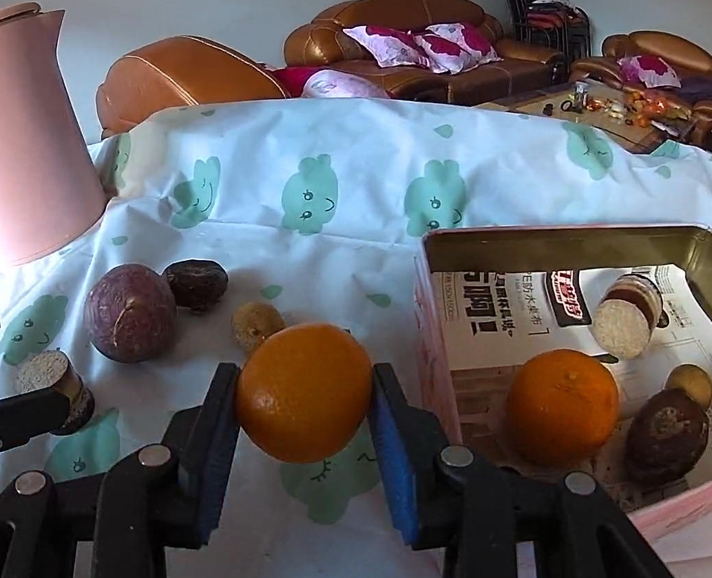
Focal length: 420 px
**Question:** Given the box at (558, 240) and the orange at (305, 391), return the one closer to the camera.
Options: the orange | the box
**Answer:** the orange

**Question:** How far off is the orange at (305, 391) from the box at (558, 240)?
Options: 32.5 cm | 16.9 cm
**Answer:** 16.9 cm

**Question:** Say whether pixel (250, 283) is located less than 50 cm from the camera that shot this.
Options: No | Yes
**Answer:** Yes

**Question:** Judging by depth only, is pixel (587, 18) nearer to the viewer than pixel (110, 418)?
Options: Yes | No
**Answer:** No

